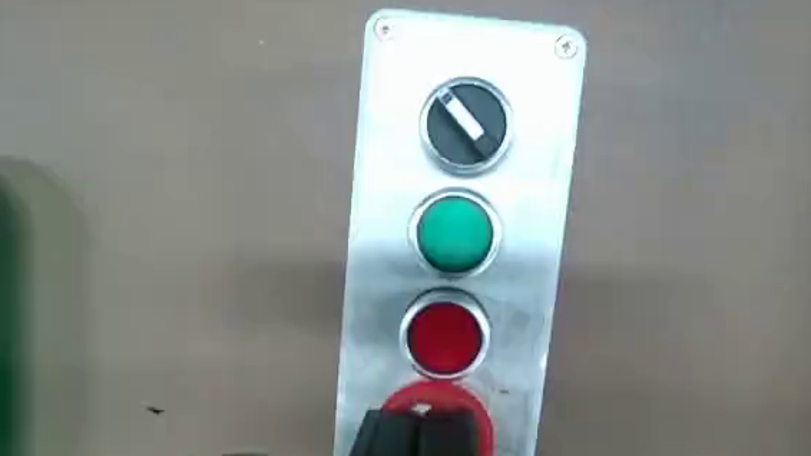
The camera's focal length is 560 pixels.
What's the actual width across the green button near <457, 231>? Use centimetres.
2.3cm
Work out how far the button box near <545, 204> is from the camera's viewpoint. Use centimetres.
18.1cm
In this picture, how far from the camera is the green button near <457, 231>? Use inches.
6.8in
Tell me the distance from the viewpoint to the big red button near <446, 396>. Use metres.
0.175m
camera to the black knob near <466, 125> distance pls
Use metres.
0.160m
